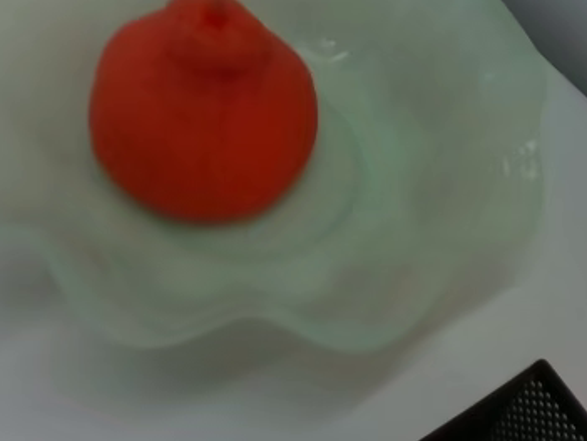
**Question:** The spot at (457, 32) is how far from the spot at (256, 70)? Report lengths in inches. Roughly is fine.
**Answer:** It's about 4 in.

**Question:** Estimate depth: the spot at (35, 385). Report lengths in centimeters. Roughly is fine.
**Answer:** The camera is 35 cm from the spot at (35, 385).

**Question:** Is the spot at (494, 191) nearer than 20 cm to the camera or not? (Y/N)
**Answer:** N.

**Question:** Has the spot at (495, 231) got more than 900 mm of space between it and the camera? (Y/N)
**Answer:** N.

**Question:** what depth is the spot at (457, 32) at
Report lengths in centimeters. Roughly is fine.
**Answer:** Around 40 cm.

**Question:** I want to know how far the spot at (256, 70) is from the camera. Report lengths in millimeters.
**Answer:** Approximately 349 mm.

